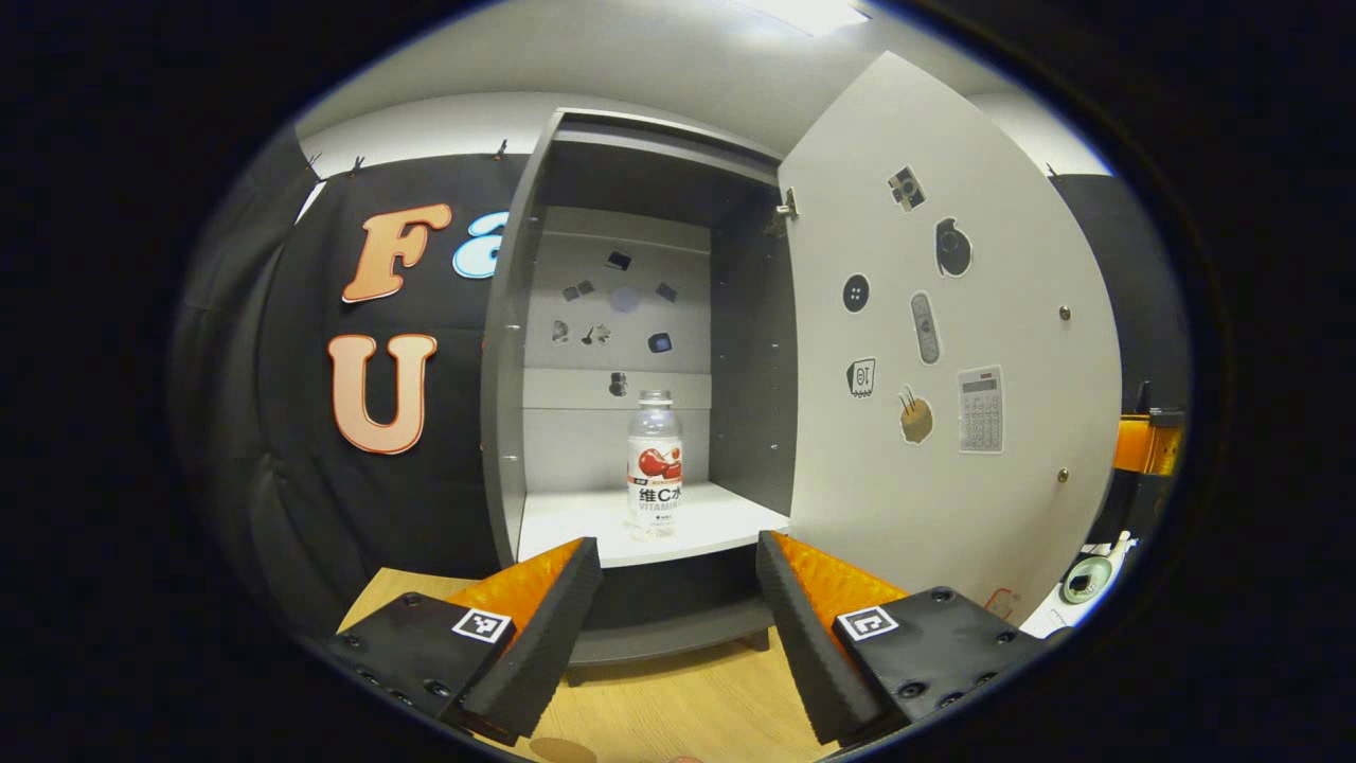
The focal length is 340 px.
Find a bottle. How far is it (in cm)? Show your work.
Position in the image: (652, 432)
Opposite edges: (628, 464), (682, 466)
Apparent size = sqrt((682 - 628)^2 + (466 - 464)^2) = 54 px
Real size ≈ 6.0 cm
Depth = focal length * real size / apparent size = 340 * 6.0 / 54 = 37.8 cm
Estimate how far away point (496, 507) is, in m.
0.26
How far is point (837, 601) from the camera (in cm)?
7.9
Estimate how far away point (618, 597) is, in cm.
46.2
